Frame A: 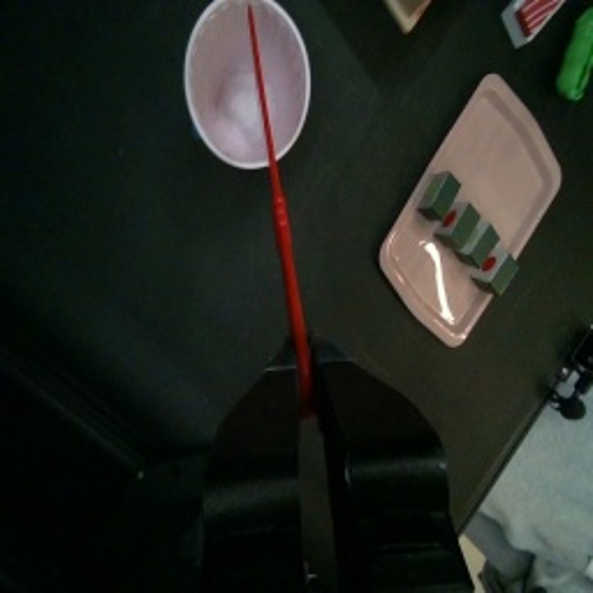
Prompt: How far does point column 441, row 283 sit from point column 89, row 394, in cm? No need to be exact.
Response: Approximately 42 cm

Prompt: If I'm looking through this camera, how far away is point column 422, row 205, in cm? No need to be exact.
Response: Approximately 41 cm

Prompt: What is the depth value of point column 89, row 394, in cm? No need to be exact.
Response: Approximately 39 cm

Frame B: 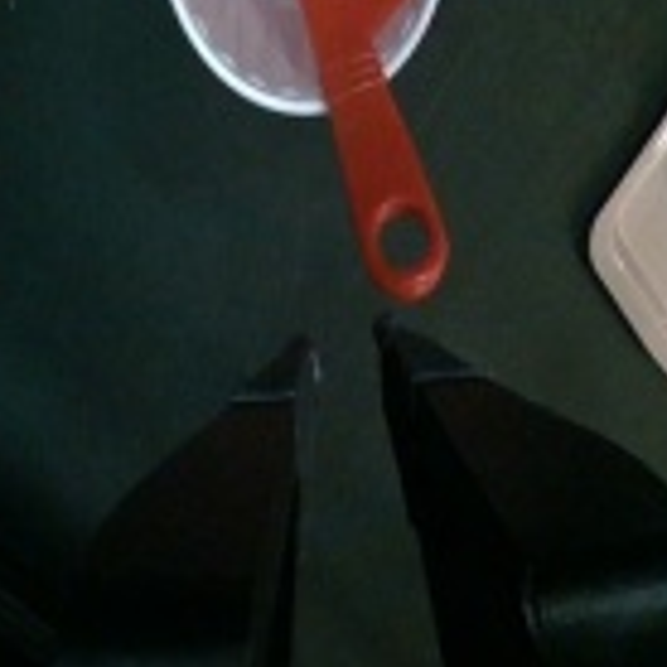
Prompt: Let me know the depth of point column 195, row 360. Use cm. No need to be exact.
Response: Approximately 39 cm

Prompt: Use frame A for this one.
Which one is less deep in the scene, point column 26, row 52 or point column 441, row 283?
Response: Point column 26, row 52

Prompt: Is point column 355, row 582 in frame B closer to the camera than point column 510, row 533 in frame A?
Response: Yes

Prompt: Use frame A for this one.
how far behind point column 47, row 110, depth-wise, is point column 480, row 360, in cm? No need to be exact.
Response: Approximately 12 cm

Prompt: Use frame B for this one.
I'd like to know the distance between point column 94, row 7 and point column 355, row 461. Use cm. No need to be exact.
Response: Approximately 22 cm

